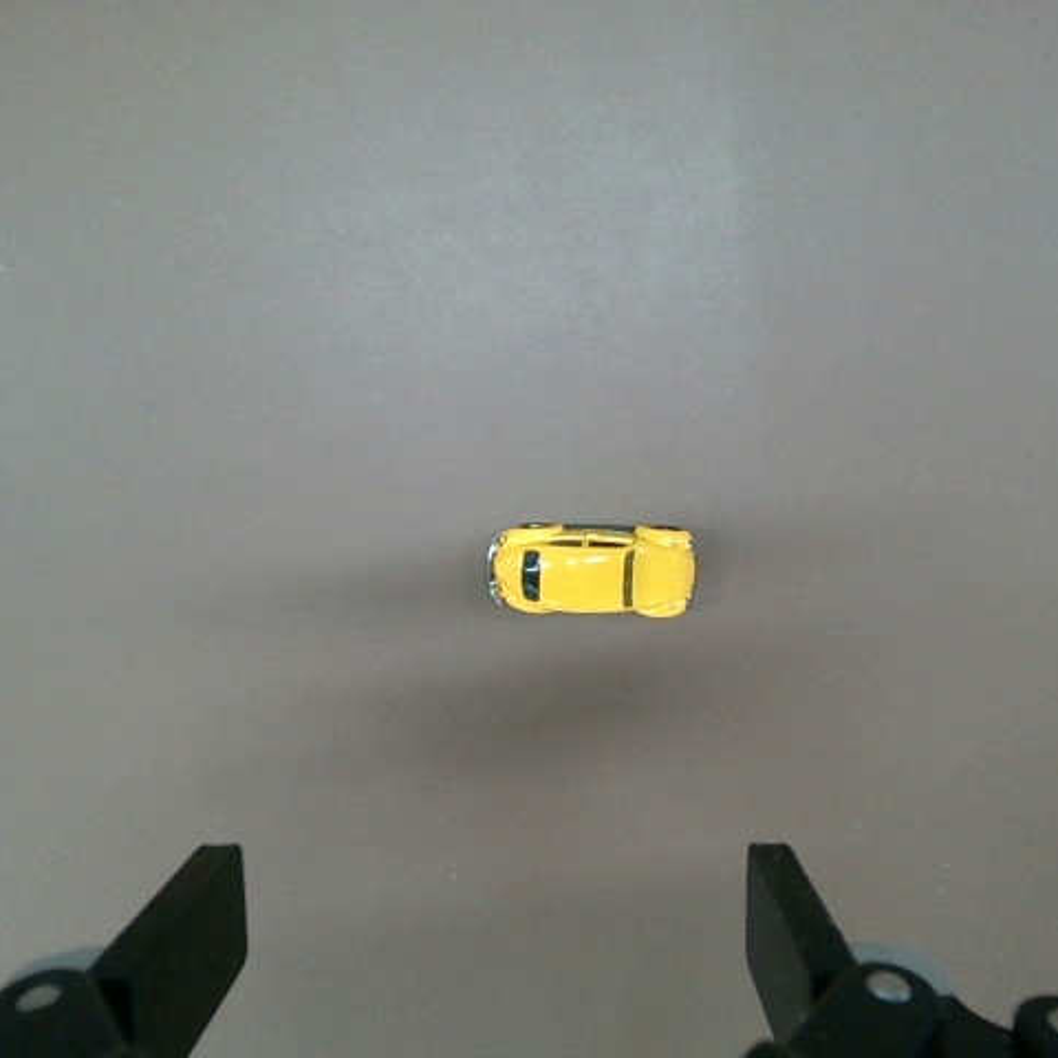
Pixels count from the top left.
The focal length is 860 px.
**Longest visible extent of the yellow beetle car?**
Probably 4.2 inches.

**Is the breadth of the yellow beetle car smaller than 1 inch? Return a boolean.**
False

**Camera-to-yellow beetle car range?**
Maybe 17.1 inches.

